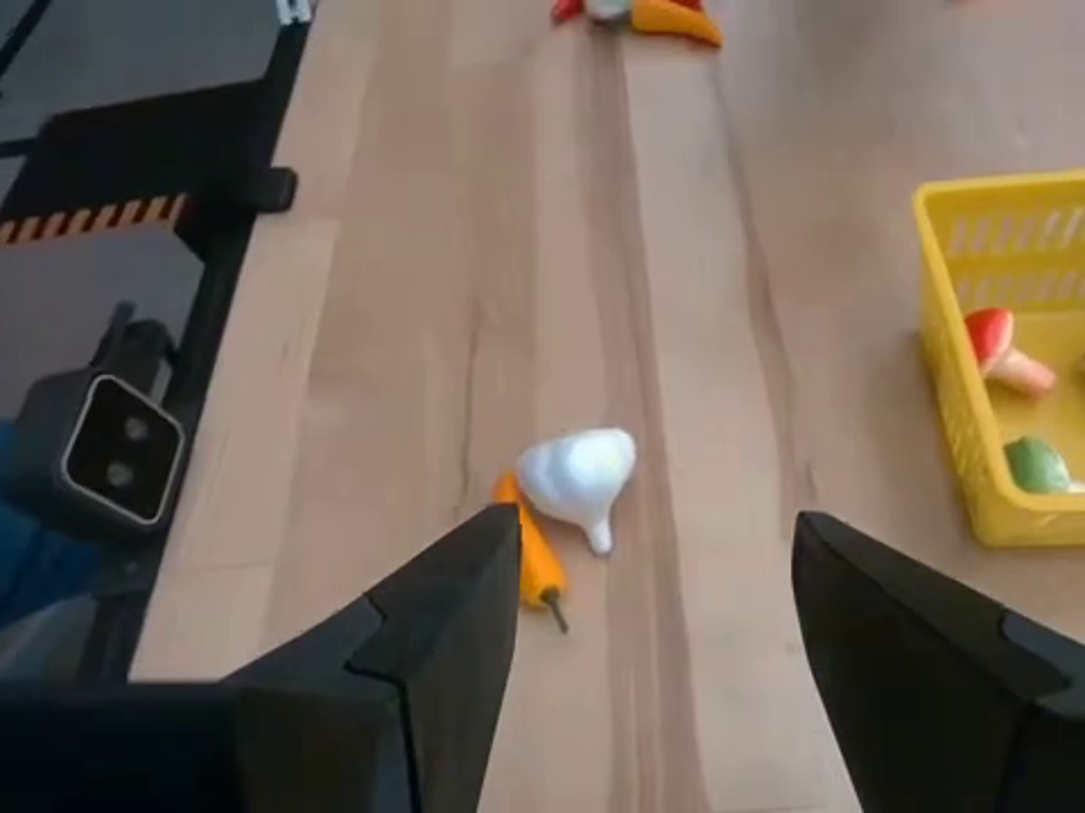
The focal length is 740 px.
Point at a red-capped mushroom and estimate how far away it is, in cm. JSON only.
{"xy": [1007, 369], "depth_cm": 23.8}
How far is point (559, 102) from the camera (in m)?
0.368
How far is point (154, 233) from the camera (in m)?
1.594
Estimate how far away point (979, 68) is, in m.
0.339
